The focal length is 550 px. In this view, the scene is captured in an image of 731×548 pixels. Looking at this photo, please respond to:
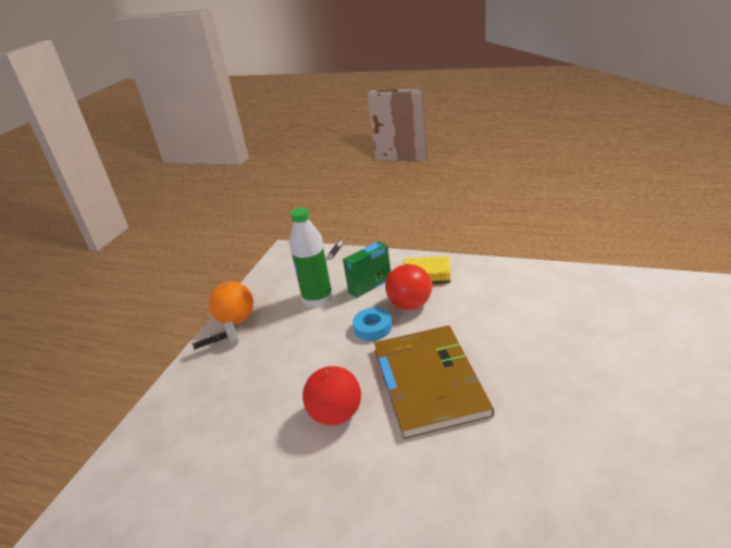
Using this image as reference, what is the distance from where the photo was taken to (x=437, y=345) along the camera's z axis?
2.825ft

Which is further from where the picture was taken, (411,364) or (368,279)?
(368,279)

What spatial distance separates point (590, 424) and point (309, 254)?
0.51 meters

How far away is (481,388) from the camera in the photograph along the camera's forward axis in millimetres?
776

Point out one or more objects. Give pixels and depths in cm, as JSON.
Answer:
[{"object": "bottle", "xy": [309, 260], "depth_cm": 95.2}, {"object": "box", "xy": [367, 269], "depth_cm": 100.1}, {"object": "book", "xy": [431, 382], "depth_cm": 79.8}]

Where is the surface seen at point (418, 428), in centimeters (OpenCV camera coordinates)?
(7.1, 20.7, 73.9)

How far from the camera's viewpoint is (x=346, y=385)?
74.3cm

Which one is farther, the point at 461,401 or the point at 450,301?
the point at 450,301

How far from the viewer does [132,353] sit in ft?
7.32

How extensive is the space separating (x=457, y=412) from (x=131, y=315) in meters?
2.06

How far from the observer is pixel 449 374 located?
80.6 centimetres

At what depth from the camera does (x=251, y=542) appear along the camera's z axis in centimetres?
64.7

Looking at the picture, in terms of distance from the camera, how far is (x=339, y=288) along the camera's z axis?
1048mm

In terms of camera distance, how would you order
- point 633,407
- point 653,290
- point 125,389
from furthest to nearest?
point 125,389 > point 653,290 > point 633,407

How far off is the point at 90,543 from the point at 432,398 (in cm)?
46.0

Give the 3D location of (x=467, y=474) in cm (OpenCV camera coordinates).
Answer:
(12.6, 24.9, 68.4)

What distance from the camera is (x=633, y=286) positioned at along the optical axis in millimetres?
946

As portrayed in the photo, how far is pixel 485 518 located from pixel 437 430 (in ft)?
0.45
